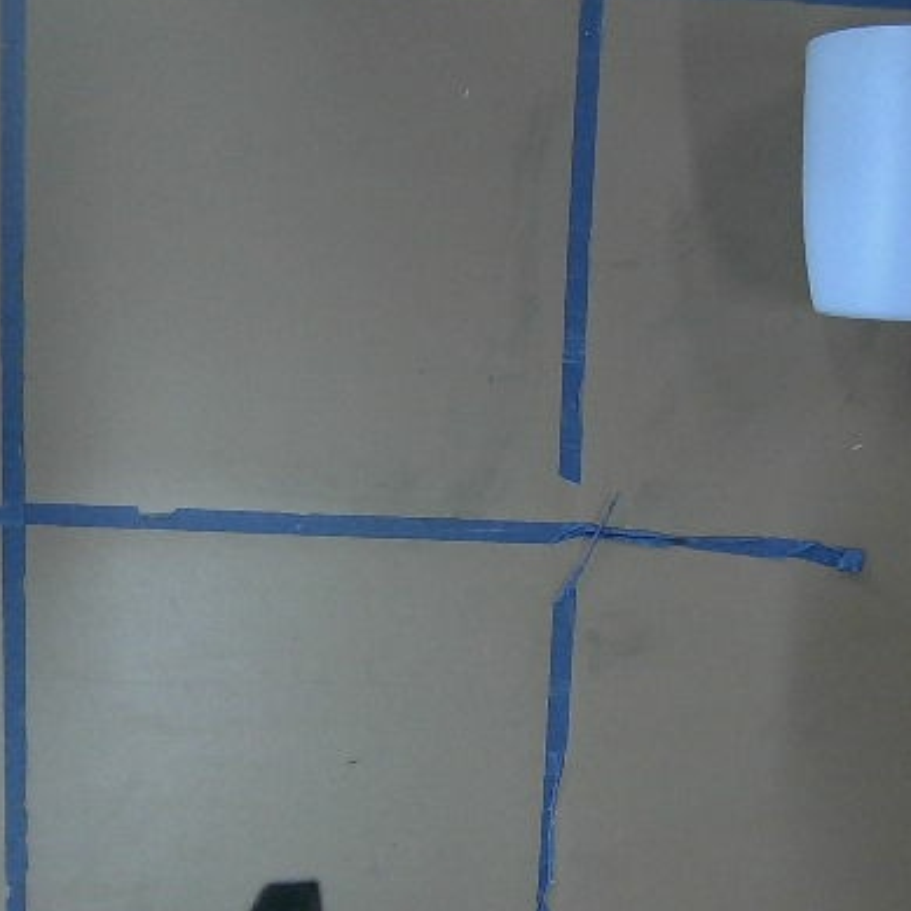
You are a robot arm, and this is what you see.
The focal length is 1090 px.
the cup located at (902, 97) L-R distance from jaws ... Right 4 in
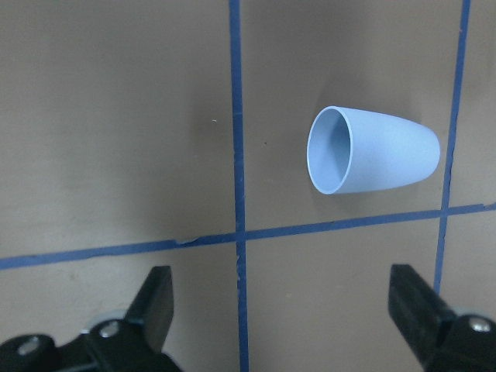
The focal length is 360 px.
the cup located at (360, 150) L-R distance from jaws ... Right 3 in
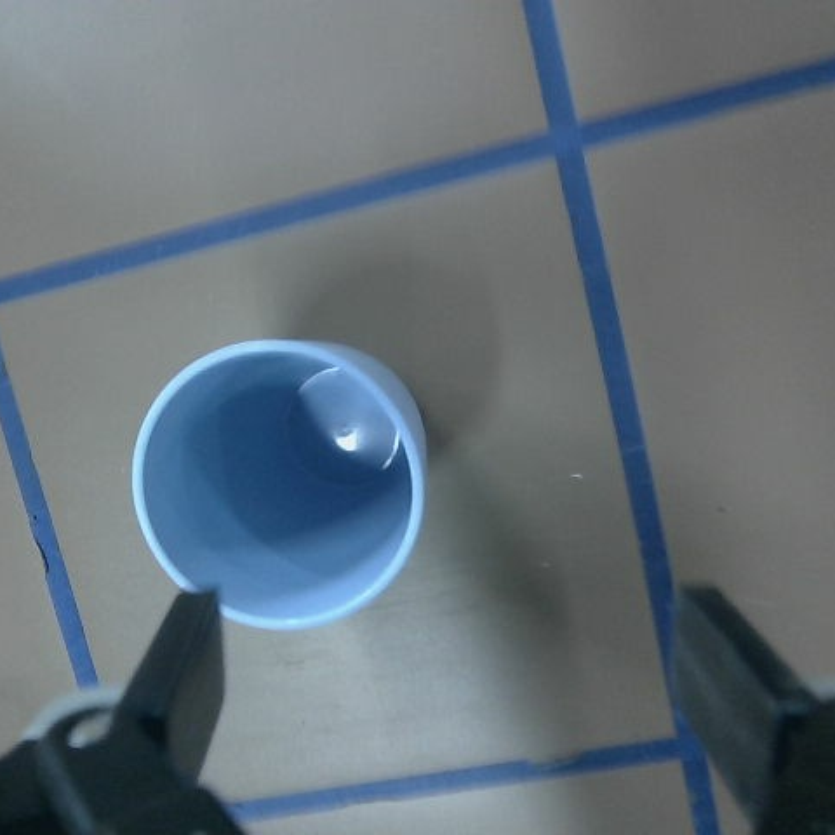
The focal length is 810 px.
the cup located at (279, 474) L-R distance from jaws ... Left 2 in
